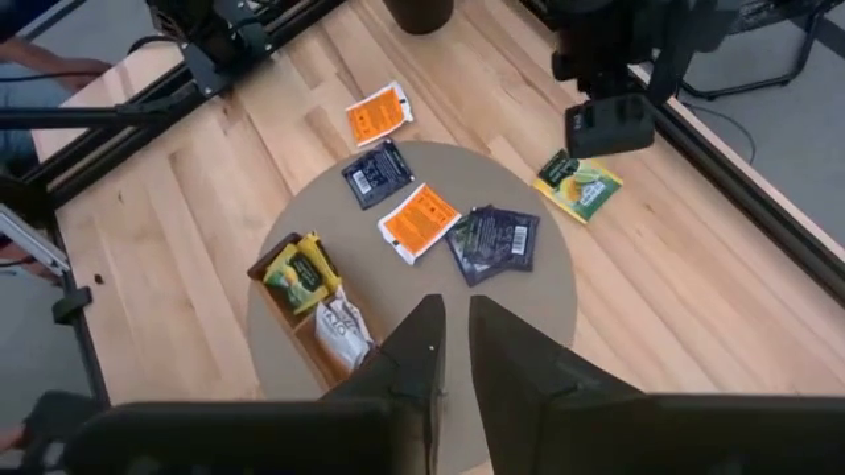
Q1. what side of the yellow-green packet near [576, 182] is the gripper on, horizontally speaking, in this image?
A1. Left.

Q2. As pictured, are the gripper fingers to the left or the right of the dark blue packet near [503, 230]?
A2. Left.

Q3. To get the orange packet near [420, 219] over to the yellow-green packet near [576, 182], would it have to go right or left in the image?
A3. Right.

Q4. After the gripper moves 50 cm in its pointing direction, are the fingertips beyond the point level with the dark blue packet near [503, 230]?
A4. Yes.

